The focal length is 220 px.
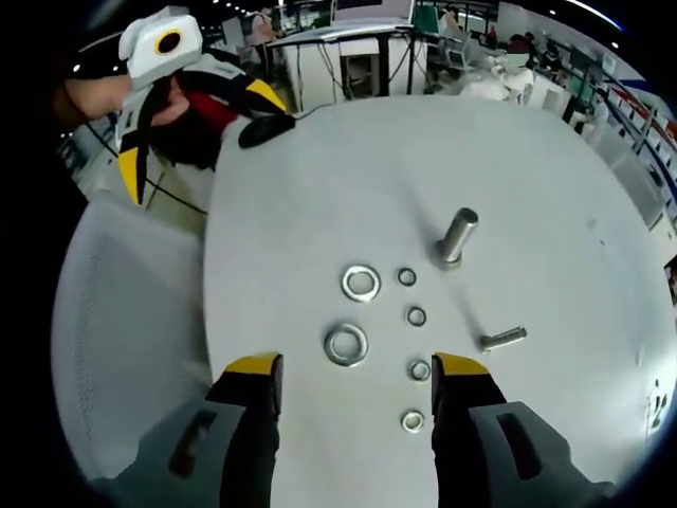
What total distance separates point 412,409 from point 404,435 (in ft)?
0.081

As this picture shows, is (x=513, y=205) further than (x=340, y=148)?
No

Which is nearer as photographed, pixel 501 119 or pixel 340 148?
pixel 340 148

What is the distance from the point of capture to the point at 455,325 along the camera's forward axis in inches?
6.90

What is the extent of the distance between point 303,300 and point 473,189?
24.5 centimetres

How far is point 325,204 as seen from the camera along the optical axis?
0.822ft

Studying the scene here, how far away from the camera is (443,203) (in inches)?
9.44

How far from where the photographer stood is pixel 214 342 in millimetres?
184

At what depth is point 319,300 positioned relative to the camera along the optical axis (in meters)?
0.198

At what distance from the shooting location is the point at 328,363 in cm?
17.1

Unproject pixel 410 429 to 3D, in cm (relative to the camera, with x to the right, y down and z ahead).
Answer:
(5.2, 13.6, 13.7)

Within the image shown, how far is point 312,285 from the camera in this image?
0.205m

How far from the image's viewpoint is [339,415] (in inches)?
5.87

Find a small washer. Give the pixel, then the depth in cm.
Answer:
(420,370), 16.1 cm

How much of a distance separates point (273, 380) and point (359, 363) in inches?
4.14

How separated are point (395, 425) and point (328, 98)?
1.612m

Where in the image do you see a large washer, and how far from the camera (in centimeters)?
(347, 343), 17.8 centimeters

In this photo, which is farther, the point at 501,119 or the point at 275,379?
the point at 501,119

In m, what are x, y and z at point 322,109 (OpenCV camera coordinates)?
(-0.050, -0.305, 0.380)
